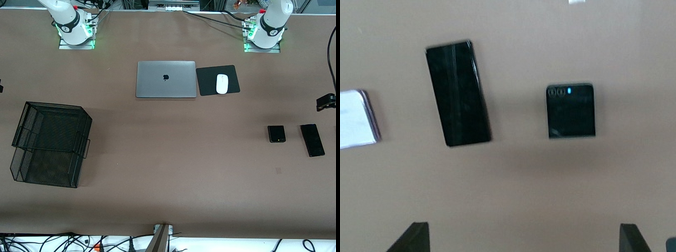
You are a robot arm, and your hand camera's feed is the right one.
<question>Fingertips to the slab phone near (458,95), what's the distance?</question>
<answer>About 35.6 centimetres straight-line.</answer>
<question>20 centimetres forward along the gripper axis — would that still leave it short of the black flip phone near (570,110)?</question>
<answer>Yes.</answer>
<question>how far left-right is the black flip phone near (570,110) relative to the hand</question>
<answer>4.7 centimetres to the right.</answer>
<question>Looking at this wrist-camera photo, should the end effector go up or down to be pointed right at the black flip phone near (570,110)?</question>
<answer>Up, as the camera sees it.</answer>
